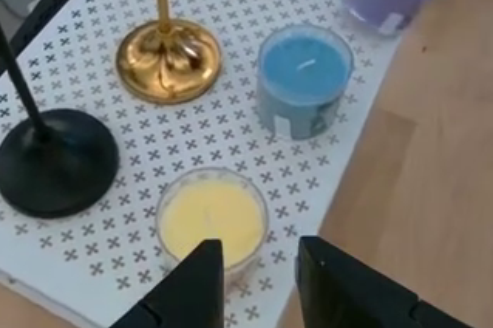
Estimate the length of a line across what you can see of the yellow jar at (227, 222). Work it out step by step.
Actual size ≈ 4.9 cm
Edge pixels: (157, 209), (267, 230)
Size in pixels = √((267 − 157)² + (230 − 209)²) = 112 px
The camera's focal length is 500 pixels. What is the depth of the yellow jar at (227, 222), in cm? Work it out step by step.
Depth = focal length × actual size ÷ size in pixels = 500 × 4.9 ÷ 112 = 21.9 cm
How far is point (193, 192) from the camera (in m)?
0.229
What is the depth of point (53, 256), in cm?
25.8
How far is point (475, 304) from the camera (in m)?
0.382
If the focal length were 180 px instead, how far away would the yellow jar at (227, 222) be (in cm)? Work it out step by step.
Depth = focal length × actual size ÷ size in pixels = 180 × 4.9 ÷ 112 = 7.9 cm
